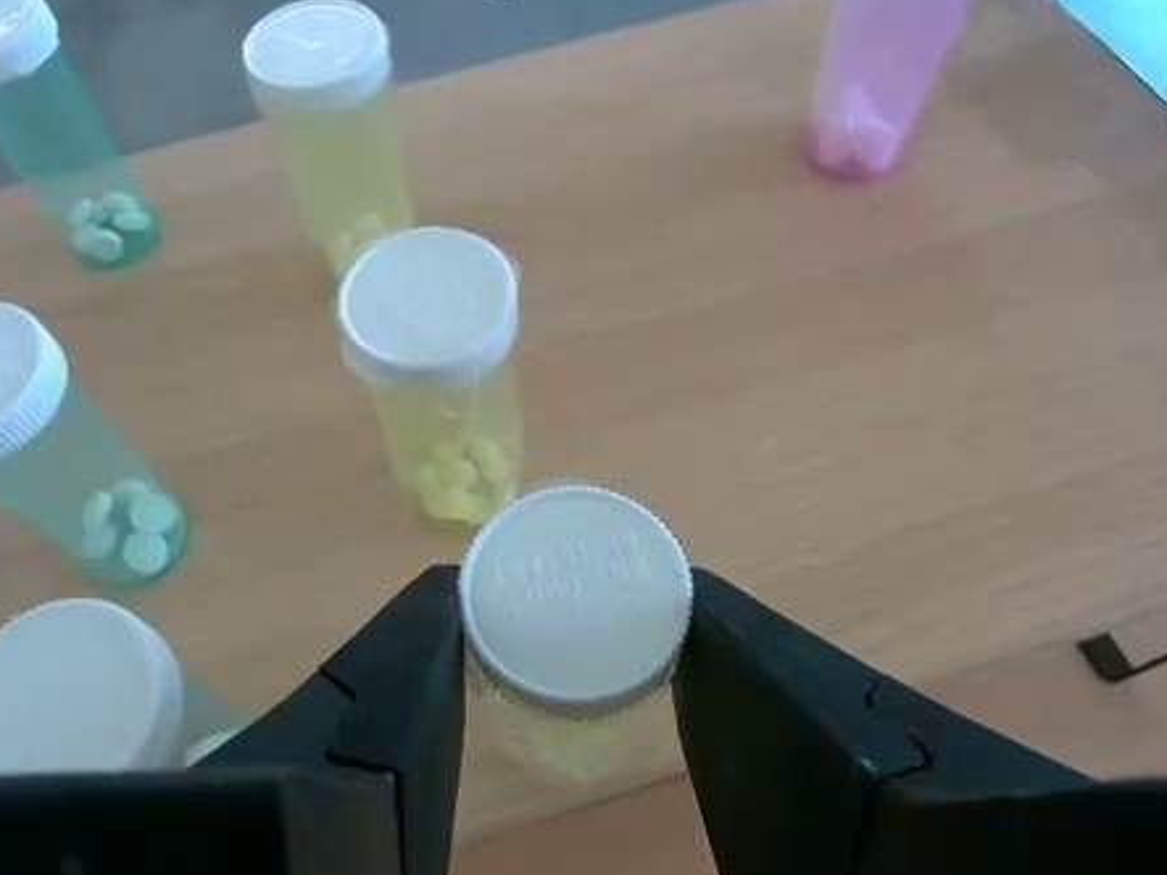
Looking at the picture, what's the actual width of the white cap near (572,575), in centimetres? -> Around 2.6cm across.
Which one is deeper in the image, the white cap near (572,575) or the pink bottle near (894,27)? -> It's the pink bottle.
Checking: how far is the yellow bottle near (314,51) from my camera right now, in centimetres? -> Its depth is about 15.7cm.
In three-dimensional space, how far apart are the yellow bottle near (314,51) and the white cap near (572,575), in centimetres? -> Close to 11.5cm.
